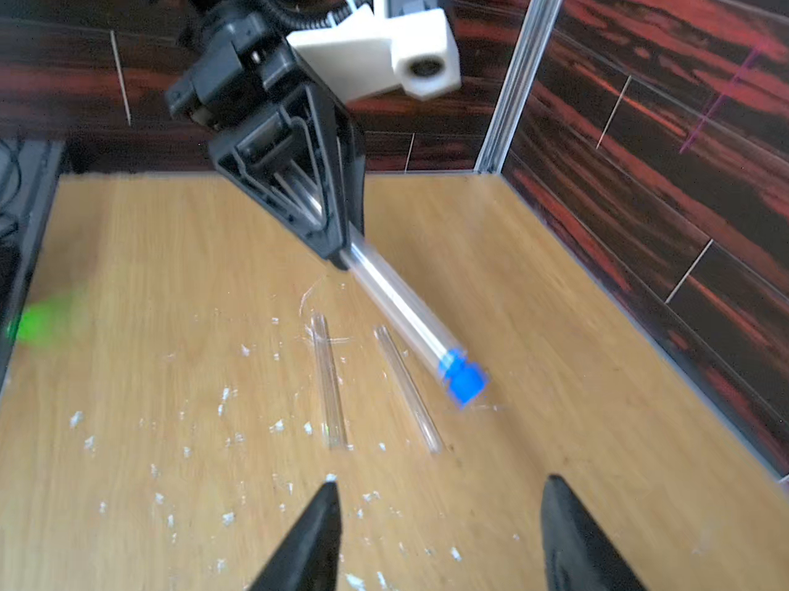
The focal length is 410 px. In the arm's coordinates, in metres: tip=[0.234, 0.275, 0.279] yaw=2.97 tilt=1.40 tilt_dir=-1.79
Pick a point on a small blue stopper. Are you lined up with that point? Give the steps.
Small blue stopper: at (464, 377)
Going straight down, the gripper lands: below the picture
Error right in the picture ~ 0.024 m
Error up in the picture ~ 0.072 m
Picture right, in the arm's axes = (cos(yaw), sin(yaw)) = (cos(2.97), sin(2.97)) = (-0.985, 0.171)
Picture up, in the arm's axes = (-sin(yaw), cos(yaw)) = (-0.171, -0.985)
Move = error right * picture right + error up * picture up = 0.024 * (-0.985, 0.171) + 0.072 * (-0.171, -0.985) = (-0.036, -0.067) m
Target = tip + move = (0.234, 0.275) + (-0.036, -0.067) = (0.198, 0.208) m
Distance to move = sqrt((-0.036)**2 + (-0.067)**2) = 0.076 m
Lined up (within 0.02 m)? 0.076 >= 0.02, so no
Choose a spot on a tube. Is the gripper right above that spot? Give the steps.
Tube: at (419, 325)
Going straight down, the gripper lands: below the picture
Error right in the picture ~ 0.002 m
Error up in the picture ~ 0.092 m
Picture right, in the arm's axes = (cos(yaw), sin(yaw)) = (cos(2.97), sin(2.97)) = (-0.985, 0.171)
Picture up, in the arm's axes = (-sin(yaw), cos(yaw)) = (-0.171, -0.985)
Move = error right * picture right + error up * picture up = 0.002 * (-0.985, 0.171) + 0.092 * (-0.171, -0.985) = (-0.018, -0.090) m
Target = tip + move = (0.234, 0.275) + (-0.018, -0.090) = (0.216, 0.185) m
Distance to move = sqrt((-0.018)**2 + (-0.090)**2) = 0.092 m
Lined up (within 0.02 m)? 0.092 >= 0.02, so no
